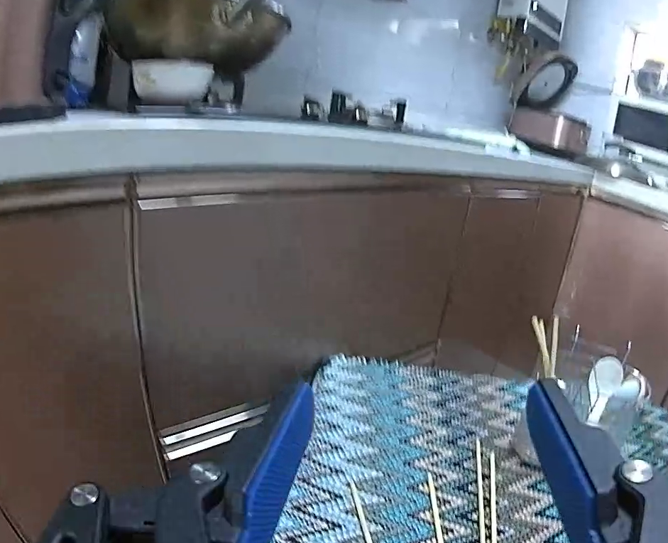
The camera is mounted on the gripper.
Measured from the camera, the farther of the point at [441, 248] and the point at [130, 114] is the point at [441, 248].
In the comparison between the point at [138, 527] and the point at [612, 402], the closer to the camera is the point at [138, 527].
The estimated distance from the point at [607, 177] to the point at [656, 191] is 15cm.
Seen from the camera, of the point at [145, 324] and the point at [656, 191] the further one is the point at [656, 191].
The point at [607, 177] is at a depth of 103cm.
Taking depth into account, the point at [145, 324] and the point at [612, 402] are 54cm apart.
